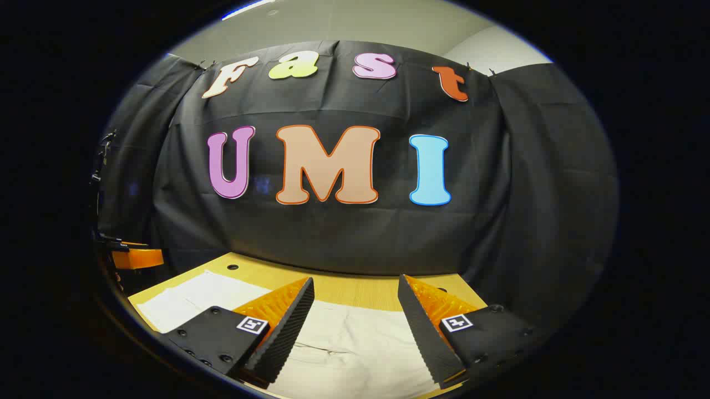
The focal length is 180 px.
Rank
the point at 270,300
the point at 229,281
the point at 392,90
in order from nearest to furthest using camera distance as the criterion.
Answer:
1. the point at 270,300
2. the point at 229,281
3. the point at 392,90

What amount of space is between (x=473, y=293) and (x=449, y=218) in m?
0.348

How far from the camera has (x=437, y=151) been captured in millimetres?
599

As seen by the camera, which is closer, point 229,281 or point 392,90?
point 229,281

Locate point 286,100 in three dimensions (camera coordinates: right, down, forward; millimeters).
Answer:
(-254, -437, 515)

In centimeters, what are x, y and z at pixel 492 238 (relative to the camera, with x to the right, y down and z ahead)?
(64.1, 18.1, 63.9)

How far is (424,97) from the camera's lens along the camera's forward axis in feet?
1.861

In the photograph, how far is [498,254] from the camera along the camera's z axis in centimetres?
64.9

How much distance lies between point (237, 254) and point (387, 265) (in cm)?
72.0

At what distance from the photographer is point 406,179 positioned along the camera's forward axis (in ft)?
1.980

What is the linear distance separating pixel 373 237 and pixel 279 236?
351 mm

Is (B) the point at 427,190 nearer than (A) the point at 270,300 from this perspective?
No

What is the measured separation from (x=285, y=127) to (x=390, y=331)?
77.0cm

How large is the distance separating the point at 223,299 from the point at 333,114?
78.6cm

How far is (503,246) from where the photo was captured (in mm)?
634

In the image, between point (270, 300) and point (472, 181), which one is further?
point (472, 181)

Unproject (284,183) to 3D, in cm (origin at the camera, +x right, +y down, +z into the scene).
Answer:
(-23.7, -7.9, 56.1)

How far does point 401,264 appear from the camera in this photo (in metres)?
0.639

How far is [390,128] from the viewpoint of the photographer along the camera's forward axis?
576mm

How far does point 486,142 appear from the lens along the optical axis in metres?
0.591

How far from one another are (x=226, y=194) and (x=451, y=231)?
0.877m

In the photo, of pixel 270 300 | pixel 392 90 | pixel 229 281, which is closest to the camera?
pixel 270 300

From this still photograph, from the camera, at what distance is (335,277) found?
632mm
